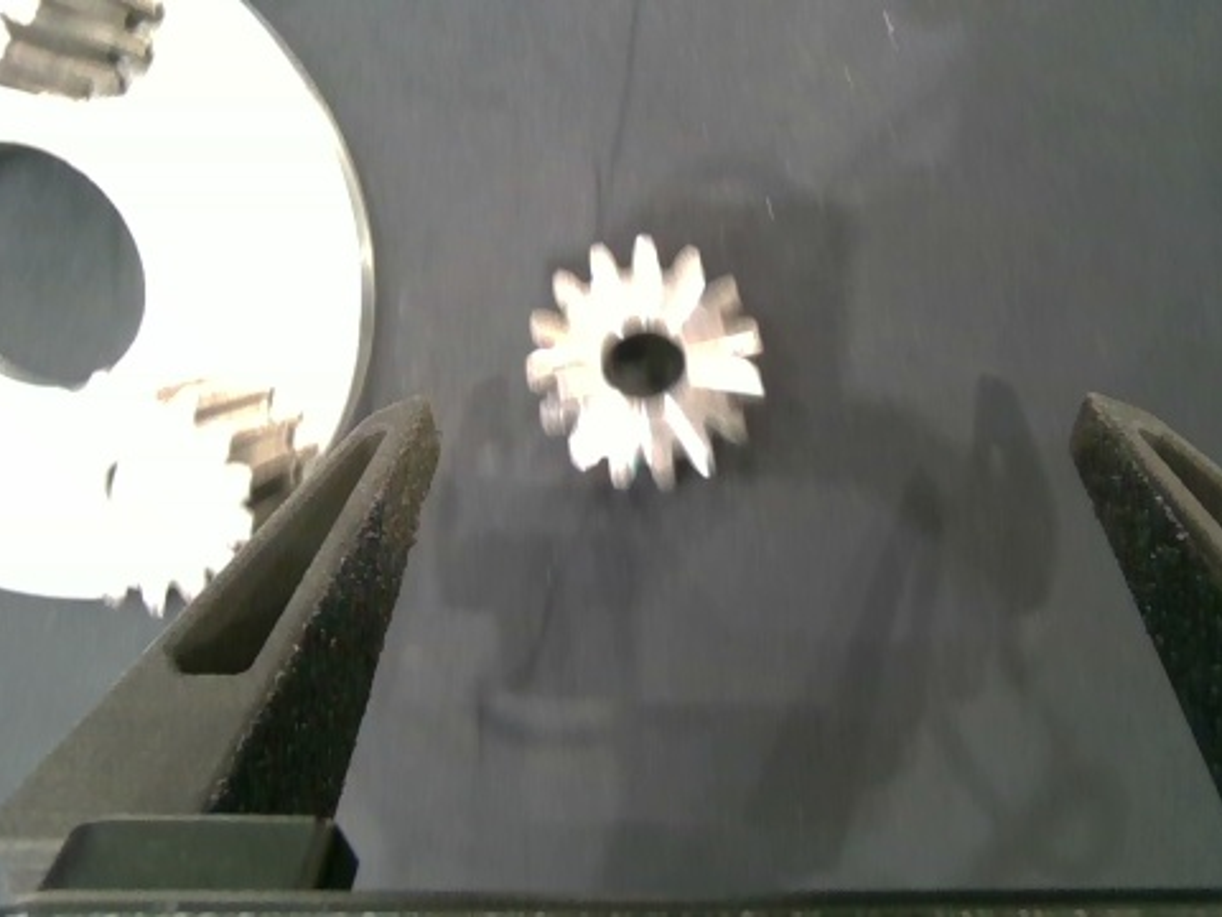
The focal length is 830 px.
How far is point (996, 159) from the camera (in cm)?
15.9
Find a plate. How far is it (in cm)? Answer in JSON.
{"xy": [210, 281], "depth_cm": 16.2}
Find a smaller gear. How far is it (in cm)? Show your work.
Location: (645, 362)
Endpoints: (546, 395), (754, 326)
Size in the image = √((754 - 546)² + (395 - 326)²) = 219 px
Actual size ≈ 3.9 cm
Depth = focal length · actual size / size in the image = 830 · 3.9 / 219 = 14.8 cm
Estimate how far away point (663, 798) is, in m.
0.195
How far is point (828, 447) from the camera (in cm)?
17.4
